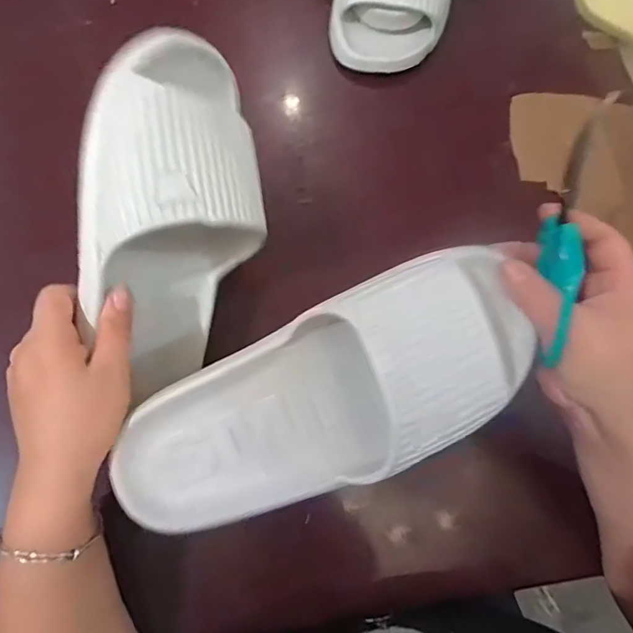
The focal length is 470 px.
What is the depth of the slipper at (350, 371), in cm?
27.0
